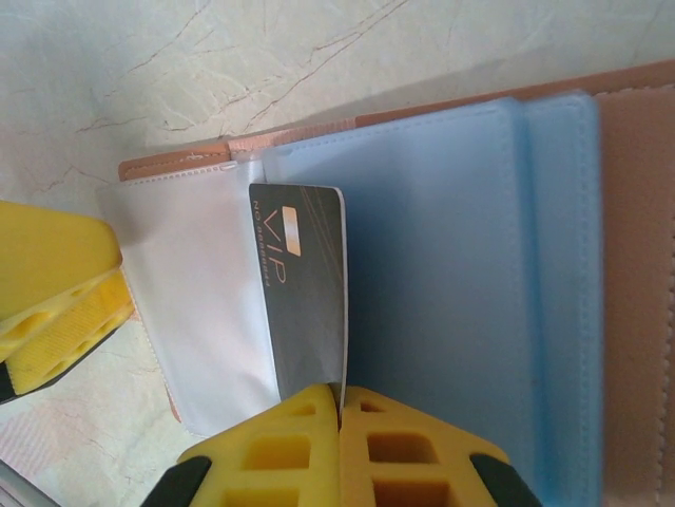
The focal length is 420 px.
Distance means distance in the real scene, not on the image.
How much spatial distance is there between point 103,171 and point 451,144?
137 mm

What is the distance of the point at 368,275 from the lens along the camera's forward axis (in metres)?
0.099

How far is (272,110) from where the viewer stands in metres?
0.107

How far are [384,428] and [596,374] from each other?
0.138ft

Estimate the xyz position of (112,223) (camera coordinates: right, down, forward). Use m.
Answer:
(-0.081, -0.012, 0.152)

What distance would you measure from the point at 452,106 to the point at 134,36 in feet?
0.349

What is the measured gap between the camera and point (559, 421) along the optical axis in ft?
0.277

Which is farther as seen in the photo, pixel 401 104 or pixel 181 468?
pixel 401 104

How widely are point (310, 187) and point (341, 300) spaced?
0.081 feet

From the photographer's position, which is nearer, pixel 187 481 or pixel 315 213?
pixel 187 481

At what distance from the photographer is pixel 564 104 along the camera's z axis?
69 millimetres

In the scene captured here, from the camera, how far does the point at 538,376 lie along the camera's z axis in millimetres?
83

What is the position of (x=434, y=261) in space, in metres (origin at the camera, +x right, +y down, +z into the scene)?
(0.021, 0.001, 0.088)

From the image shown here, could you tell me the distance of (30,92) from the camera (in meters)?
0.175

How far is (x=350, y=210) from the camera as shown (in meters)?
0.096

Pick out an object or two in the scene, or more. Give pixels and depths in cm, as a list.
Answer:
- credit card (306, 285): 9.7 cm

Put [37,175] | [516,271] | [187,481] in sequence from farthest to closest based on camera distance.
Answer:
[37,175], [516,271], [187,481]

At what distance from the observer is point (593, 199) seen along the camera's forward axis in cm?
7.0
